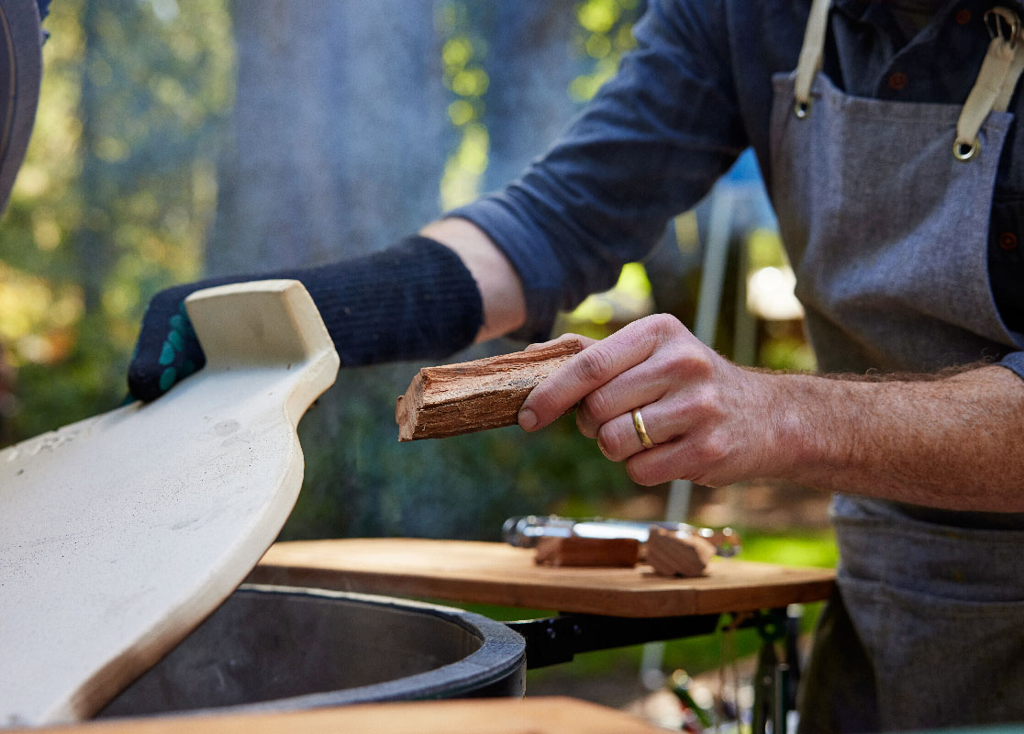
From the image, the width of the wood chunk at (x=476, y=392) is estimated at 1.6 inches.
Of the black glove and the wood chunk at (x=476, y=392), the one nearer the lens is the wood chunk.
